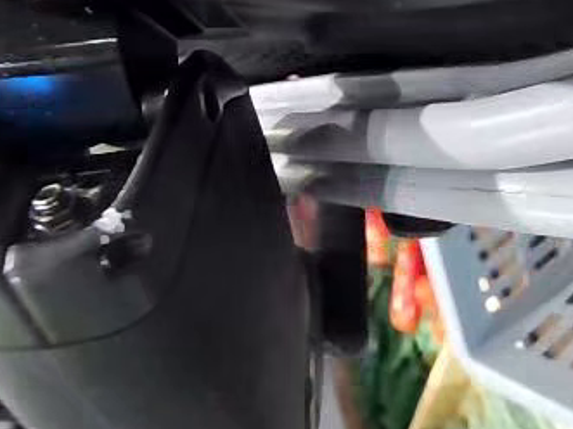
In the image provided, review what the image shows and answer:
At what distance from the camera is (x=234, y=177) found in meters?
0.071

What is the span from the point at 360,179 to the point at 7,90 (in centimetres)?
5.5

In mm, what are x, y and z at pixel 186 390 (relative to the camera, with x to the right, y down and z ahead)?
(-12, 20, 65)

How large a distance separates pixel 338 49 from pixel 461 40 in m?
0.017

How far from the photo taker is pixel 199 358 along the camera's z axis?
65 millimetres

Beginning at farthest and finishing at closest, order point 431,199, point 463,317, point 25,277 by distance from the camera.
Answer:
point 463,317
point 431,199
point 25,277

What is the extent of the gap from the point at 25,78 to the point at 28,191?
0.045 feet

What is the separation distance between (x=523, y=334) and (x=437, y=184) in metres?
0.223

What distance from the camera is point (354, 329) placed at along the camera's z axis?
0.123 meters

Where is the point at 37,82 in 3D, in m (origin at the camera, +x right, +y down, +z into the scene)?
(-0.028, -0.015, 0.060)

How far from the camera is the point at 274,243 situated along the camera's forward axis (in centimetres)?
8.0

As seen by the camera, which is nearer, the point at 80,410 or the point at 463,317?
the point at 80,410

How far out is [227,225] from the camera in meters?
0.068

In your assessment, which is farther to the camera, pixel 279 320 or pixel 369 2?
pixel 279 320

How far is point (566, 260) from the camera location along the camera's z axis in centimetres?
28.0

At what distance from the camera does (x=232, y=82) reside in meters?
0.073

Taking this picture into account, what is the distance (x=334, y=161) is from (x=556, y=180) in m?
0.038

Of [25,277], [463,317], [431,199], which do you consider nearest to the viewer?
[25,277]

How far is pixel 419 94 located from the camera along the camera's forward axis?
0.252ft

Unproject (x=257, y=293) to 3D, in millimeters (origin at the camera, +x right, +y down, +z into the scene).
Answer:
(-4, 11, 74)

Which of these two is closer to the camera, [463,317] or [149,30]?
[149,30]

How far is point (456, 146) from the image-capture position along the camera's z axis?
7.0cm

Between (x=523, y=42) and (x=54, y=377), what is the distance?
6.7 cm
